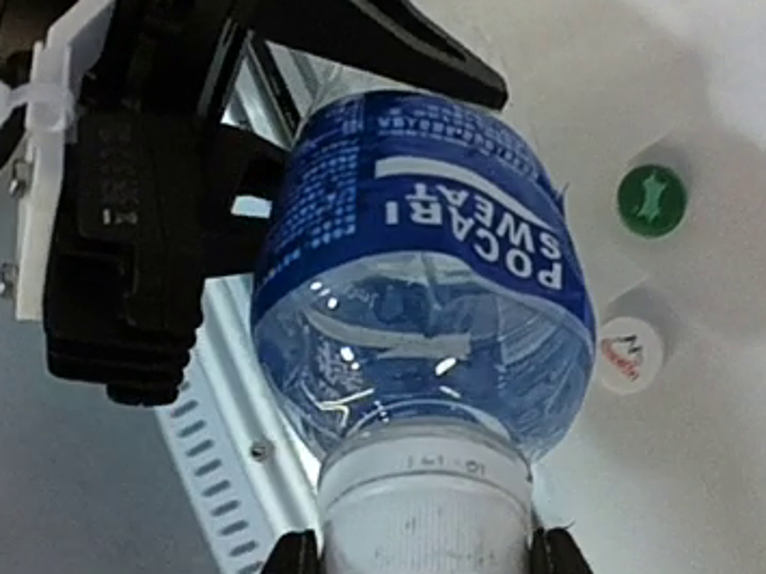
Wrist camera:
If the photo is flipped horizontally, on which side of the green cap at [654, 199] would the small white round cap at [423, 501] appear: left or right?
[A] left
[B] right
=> B
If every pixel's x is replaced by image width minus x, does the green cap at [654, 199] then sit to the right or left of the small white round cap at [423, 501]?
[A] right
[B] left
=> B
